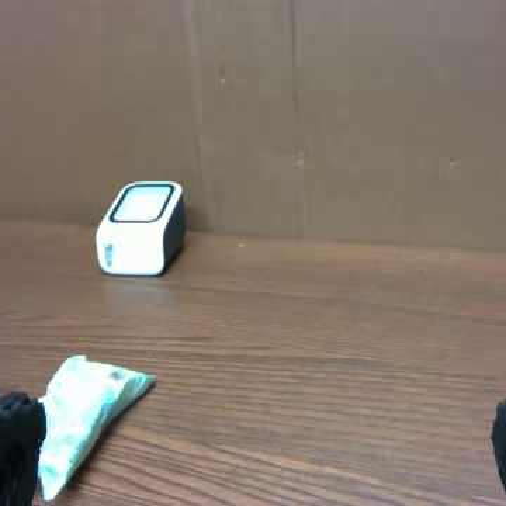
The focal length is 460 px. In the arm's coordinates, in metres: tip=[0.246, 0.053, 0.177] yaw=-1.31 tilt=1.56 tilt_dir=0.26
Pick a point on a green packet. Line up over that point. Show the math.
Green packet: pixel (92, 388)
Spot straight below the gripper: below the picture
Offset right in the picture ~ -0.150 m
Offset up in the picture ~ 0.196 m
Picture right, in the arm's axes = (cos(yaw), sin(yaw)) = (cos(-1.31), sin(-1.31)) = (0.258, -0.966)
Picture up, in the arm's axes = (-sin(yaw), cos(yaw)) = (0.966, 0.258)
Move = offset right * picture right + offset up * picture up = -0.150 * (0.258, -0.966) + 0.196 * (0.966, 0.258) = (0.151, 0.195) m
New position = tip + move = (0.246, 0.053) + (0.151, 0.195) = (0.397, 0.248) m
Length of the move = sqrt(0.151**2 + 0.195**2) = 0.247 m
Lined up to begin with (within 0.02 m)? 0.247 >= 0.02, so no
